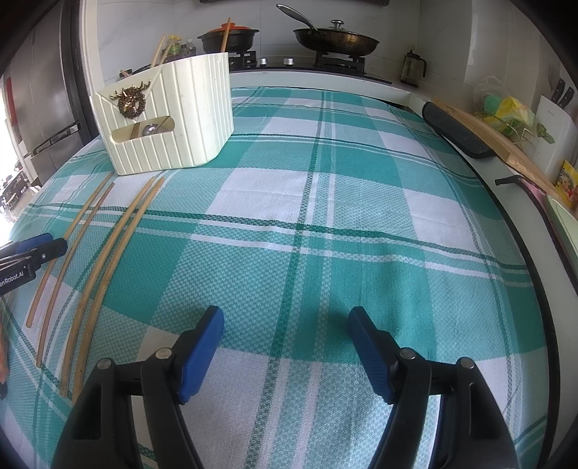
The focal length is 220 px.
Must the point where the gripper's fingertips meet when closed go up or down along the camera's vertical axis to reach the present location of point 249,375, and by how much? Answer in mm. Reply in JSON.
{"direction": "down", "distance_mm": 28}

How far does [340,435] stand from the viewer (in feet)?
0.256

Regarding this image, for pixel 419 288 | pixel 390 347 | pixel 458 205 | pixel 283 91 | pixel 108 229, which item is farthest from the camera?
pixel 283 91

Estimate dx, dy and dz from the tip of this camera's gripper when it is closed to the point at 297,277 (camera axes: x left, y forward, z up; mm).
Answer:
(-7, 8, 19)

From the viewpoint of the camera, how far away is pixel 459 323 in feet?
0.364

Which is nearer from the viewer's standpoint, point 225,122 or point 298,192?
point 298,192

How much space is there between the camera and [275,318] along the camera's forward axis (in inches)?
4.74

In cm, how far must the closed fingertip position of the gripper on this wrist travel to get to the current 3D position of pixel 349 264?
5.2

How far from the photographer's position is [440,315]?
0.116 m

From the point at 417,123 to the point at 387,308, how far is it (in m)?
0.480

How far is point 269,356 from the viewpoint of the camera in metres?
0.106

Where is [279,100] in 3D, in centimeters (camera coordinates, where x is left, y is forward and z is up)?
(1.1, 40.3, 32.2)

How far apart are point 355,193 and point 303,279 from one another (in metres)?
0.105

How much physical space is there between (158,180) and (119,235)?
0.082 meters

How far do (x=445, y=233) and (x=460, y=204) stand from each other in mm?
74

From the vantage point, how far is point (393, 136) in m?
0.298

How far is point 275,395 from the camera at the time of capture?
0.093 m

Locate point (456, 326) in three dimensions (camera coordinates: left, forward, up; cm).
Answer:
(-11.5, 11.0, -5.2)

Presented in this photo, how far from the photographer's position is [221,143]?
239 millimetres

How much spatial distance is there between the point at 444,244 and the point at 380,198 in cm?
7.3

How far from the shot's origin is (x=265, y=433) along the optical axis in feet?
0.263

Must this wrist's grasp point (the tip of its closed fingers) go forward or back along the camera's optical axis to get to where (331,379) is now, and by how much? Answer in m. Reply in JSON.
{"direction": "back", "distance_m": 0.031}

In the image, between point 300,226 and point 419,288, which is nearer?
point 419,288

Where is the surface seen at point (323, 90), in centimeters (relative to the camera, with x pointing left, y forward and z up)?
(-10.3, 48.2, 43.3)

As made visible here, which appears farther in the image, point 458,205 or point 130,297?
point 458,205

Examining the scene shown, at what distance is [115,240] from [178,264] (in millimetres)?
78

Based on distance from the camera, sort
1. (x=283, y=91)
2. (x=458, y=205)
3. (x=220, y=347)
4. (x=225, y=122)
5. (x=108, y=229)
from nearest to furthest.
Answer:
(x=220, y=347)
(x=108, y=229)
(x=458, y=205)
(x=225, y=122)
(x=283, y=91)
